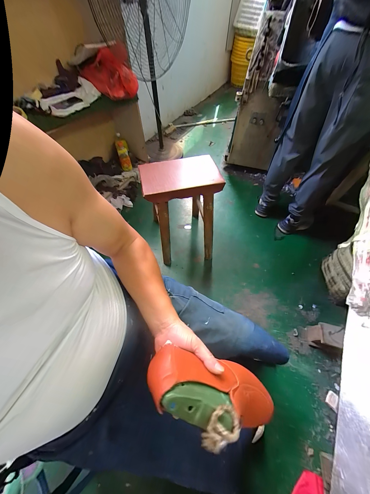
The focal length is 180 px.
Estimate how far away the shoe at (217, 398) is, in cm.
29.2
